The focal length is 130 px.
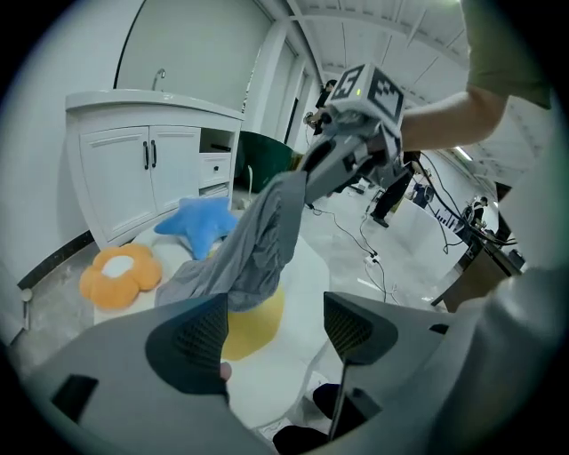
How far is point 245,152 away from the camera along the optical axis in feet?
3.96

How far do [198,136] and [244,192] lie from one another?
2.928 feet

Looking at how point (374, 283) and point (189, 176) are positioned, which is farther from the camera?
point (374, 283)

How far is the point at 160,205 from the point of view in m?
0.54

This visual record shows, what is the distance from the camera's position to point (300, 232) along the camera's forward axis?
3.732 feet

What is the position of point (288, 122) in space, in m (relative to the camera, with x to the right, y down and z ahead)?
(0.124, -2.070, 2.170)

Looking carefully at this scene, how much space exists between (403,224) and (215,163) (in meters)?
2.90

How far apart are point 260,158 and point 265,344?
1.41 meters

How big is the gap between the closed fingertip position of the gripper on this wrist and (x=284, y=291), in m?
0.34

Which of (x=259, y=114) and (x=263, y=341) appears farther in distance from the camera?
(x=259, y=114)

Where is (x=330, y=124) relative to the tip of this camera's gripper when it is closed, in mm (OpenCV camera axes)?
(54, -187, 30)

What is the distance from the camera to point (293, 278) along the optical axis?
0.46 meters

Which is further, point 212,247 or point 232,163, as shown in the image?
point 232,163

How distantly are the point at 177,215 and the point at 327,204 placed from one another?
191.3cm

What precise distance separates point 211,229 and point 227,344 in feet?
1.23

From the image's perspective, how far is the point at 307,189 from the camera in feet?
0.42

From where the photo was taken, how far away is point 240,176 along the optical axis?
4.991ft

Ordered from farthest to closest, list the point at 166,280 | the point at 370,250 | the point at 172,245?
the point at 370,250, the point at 172,245, the point at 166,280

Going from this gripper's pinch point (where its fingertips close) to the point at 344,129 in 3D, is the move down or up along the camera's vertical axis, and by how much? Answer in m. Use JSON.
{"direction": "up", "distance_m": 0.172}

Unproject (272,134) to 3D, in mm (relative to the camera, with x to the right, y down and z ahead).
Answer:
(-180, -1791, 2211)

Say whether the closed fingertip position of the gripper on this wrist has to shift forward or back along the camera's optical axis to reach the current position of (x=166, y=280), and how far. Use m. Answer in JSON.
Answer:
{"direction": "forward", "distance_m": 0.235}

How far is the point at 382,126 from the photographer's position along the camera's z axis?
0.10m

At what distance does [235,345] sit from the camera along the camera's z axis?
249mm

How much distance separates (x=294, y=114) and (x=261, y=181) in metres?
2.41

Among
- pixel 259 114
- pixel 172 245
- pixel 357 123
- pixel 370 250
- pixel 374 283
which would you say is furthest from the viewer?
pixel 259 114

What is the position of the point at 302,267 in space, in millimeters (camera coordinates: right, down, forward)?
(80, 147, 508)

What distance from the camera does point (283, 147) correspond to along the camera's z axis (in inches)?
44.89
